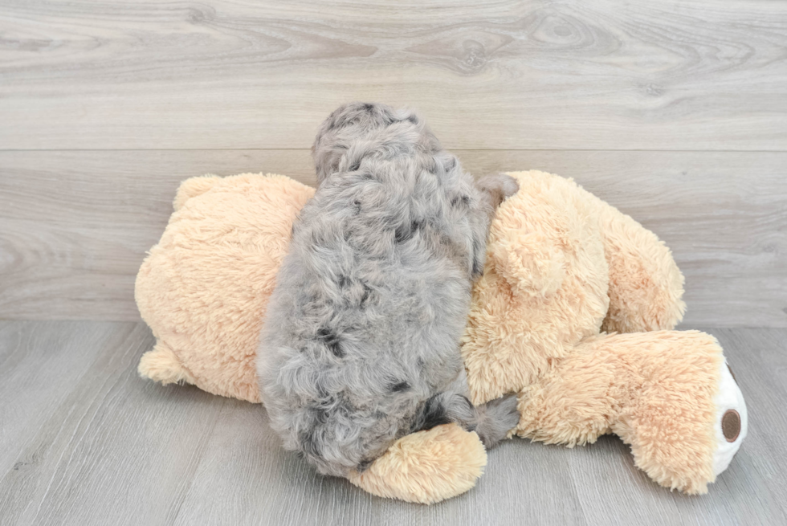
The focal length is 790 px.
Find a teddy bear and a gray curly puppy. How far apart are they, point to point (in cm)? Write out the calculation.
Teddy bear: pixel (515, 339), depth ≈ 79.1 cm
Gray curly puppy: pixel (379, 295), depth ≈ 70.2 cm
Difference across the image ≈ 14.3 cm
Depth difference = 79.1 - 70.2 = 8.9 cm
Distance = √(difference across the image² + depth difference²) = √(14.3² + 8.9²) = 16.8 cm
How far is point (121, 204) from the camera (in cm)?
98.7
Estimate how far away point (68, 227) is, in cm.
100.7
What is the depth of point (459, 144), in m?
0.927
